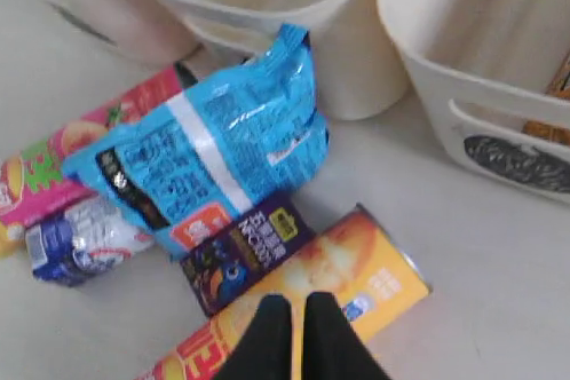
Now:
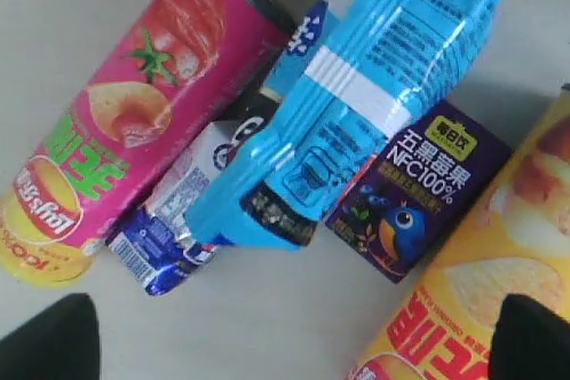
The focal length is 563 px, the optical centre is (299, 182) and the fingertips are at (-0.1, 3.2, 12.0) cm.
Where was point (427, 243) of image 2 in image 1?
[240, 292]
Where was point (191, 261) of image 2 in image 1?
[76, 263]
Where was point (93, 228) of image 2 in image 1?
[22, 215]
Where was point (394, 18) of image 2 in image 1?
[225, 92]
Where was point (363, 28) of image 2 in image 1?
[206, 90]
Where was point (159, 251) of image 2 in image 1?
[57, 244]
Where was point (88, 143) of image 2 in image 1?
[49, 152]
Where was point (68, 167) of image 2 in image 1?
[28, 164]
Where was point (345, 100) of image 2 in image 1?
[180, 122]
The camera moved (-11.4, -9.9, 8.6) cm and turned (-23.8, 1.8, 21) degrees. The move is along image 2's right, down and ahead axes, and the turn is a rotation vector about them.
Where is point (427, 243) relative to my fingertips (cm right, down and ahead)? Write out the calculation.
Same point in image 1: (240, 292)
Lens distortion: small
With the camera's turn undone = (240, 292) rotated by (23.8, -1.8, -21) degrees = (223, 77)
Shift in x = 223 - 427 = -204 px
Pixels from centre = 223 - 299 = -76 px
Depth = (focal length * move right - pixels from centre * move ahead) / shift = (563 * (-11.4) - (-76) * 8.6) / (-204) = (-6418.2 - (-653.6)) / (-204) = -5764.6 / (-204) = 28.3 cm
Right of the camera = (x - centre x) * depth / focal length = (427 - 299) * 28.3 / 563 = 6.4 cm
Down from the camera = (y - centre y) * depth / focal length = (243 - 182) * 28.3 / 563 = 3.1 cm
Offset = (right, down, depth) - fingertips = (6.4, 3.1, 28.3) - (-0.1, 3.2, 12.0) = (6.5, -0.1, 16.3) cm
Between the fingers? no
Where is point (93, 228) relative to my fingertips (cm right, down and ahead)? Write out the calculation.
Same point in image 1: (22, 215)
Lens distortion: small
With the camera's turn undone = (22, 215) rotated by (23.8, -1.8, -21) degrees = (-20, 86)
Shift in y = 86 - 228 = -142 px
Pixels from centre = 86 - 182 = -96 px
Depth = (focal length * move down - pixels from centre * move ahead) / shift = (563 * (-9.9) - (-96) * 8.6) / (-142) = (-5573.7 - (-825.6)) / (-142) = -4748.1 / (-142) = 33.4 cm
Right of the camera = (x - centre x) * depth / focal length = (93 - 299) * 33.4 / 563 = -12.2 cm
Down from the camera = (y - centre y) * depth / focal length = (228 - 182) * 33.4 / 563 = 2.7 cm
Offset = (right, down, depth) - fingertips = (-12.2, 2.7, 33.4) - (-0.1, 3.2, 12.0) = (-12.1, -0.5, 21.4) cm
Between the fingers? no
